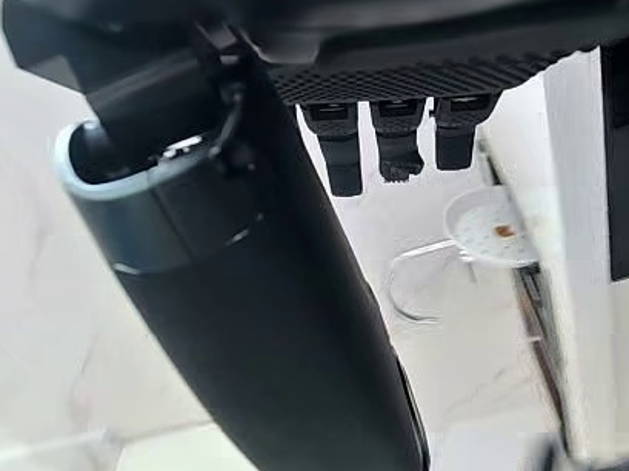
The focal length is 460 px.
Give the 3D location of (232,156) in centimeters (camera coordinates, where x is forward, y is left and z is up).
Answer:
(6.0, 1.0, 1.0)

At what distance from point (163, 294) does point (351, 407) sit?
3.9 cm

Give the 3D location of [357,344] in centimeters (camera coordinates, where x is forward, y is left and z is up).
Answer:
(8.0, -0.7, -1.9)

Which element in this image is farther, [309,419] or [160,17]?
[309,419]

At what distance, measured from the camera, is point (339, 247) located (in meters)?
0.076

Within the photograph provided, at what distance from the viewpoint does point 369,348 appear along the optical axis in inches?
3.24

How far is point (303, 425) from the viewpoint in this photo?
0.083m

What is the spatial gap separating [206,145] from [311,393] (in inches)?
1.77

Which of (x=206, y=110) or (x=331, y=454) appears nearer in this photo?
(x=206, y=110)

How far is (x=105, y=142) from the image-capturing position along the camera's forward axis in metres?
0.063

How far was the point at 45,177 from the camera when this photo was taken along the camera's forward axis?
0.930m

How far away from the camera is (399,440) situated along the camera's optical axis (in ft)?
0.305

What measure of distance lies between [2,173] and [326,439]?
1.041 m

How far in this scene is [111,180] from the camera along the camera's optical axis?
0.063m

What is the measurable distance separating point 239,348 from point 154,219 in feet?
0.080

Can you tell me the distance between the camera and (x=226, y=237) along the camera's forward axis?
6.3 cm

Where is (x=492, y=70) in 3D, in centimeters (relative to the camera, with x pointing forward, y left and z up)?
(7.4, -2.9, 2.7)

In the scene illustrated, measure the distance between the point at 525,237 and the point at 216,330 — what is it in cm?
68.4

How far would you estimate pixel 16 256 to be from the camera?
105.8cm

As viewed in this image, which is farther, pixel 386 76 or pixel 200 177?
pixel 386 76

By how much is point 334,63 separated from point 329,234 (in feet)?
0.086
